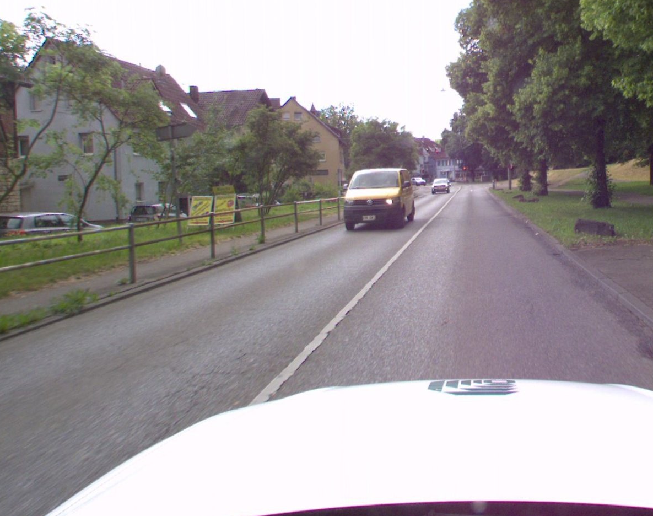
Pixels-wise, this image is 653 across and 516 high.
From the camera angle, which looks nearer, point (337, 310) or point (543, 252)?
point (337, 310)

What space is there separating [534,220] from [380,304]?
1043 cm

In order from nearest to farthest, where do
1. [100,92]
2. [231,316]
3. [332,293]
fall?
[231,316] < [332,293] < [100,92]

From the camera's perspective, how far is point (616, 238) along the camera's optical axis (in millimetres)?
10116

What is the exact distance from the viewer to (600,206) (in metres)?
18.0

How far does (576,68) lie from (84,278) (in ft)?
44.6

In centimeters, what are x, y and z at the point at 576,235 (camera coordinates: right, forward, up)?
(548, 1100, 41)

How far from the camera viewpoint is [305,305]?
7.16 meters

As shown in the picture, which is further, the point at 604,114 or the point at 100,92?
the point at 604,114

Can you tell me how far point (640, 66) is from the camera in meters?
13.3

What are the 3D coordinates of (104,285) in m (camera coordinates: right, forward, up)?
(-3.23, 9.48, -0.34)

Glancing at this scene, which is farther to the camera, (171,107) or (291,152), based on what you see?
(291,152)

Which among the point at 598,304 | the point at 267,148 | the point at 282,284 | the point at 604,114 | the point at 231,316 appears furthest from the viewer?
the point at 267,148

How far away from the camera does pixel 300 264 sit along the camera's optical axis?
10.6 m

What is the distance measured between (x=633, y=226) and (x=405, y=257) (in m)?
6.00

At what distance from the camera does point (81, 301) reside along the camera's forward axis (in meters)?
7.85

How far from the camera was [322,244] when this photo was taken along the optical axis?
45.2 ft

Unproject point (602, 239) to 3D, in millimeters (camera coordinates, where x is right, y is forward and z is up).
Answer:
(5692, 10225, 289)

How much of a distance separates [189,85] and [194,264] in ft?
137

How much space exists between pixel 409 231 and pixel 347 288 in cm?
796

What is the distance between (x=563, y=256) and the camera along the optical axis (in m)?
9.53

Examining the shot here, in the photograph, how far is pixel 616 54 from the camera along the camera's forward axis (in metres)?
13.9

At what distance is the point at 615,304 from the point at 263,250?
8752mm
